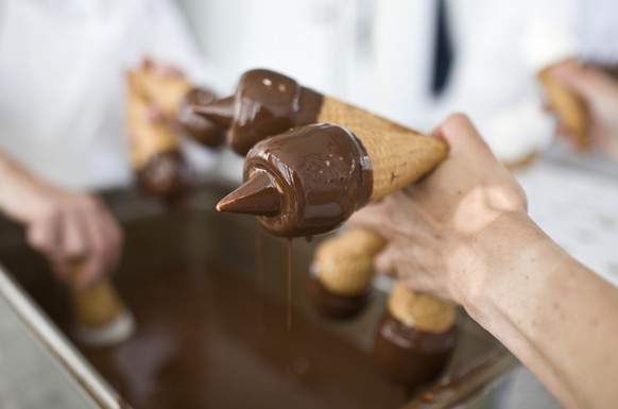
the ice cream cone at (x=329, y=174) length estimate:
16.5 cm
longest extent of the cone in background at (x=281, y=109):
17.5 cm
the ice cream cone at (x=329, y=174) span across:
7.0 cm
